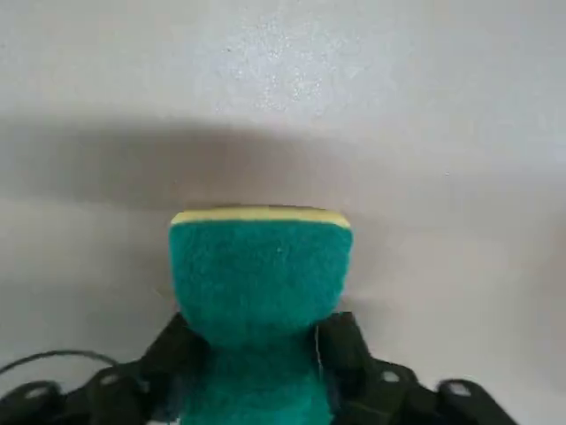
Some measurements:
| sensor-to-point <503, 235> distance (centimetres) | 17 |
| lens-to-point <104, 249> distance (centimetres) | 14 |
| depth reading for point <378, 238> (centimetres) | 16 |
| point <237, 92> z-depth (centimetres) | 13 |
